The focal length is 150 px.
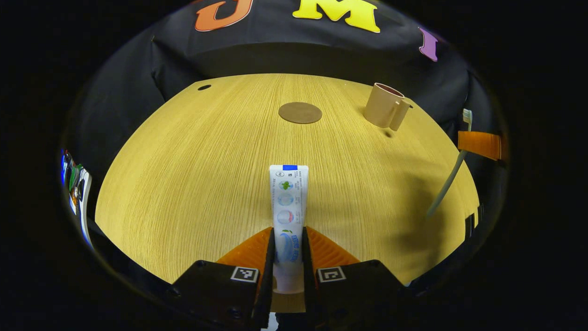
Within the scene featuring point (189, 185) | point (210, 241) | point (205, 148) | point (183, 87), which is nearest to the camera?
point (210, 241)

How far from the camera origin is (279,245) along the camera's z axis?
0.11 metres

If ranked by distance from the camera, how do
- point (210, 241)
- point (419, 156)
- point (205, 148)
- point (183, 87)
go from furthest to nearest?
point (183, 87)
point (419, 156)
point (205, 148)
point (210, 241)

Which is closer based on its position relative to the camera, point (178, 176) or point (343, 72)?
point (178, 176)

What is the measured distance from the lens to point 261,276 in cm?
6.0

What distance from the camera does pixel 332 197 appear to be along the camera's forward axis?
15.7 cm

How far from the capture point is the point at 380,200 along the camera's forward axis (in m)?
0.16

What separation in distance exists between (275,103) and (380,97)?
0.21 m

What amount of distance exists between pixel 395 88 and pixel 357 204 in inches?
28.35

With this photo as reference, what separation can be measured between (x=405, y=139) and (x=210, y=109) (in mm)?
427

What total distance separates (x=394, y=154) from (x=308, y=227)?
204mm

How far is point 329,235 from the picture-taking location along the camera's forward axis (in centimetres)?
13.0

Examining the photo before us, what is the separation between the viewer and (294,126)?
233 mm

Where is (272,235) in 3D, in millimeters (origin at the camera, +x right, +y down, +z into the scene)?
(-20, 72, 119)

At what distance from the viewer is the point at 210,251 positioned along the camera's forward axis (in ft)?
0.35

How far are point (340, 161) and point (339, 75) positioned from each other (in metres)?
0.52

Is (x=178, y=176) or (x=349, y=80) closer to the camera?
(x=178, y=176)

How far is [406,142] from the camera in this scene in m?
0.24

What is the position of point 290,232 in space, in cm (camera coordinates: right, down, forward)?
(-0.3, 6.6, 11.7)

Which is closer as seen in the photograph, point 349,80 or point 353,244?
point 353,244

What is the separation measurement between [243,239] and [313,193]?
93 mm

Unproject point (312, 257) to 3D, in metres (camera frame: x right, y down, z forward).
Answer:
(0.013, 0.072, 0.083)

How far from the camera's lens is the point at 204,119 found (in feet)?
0.77
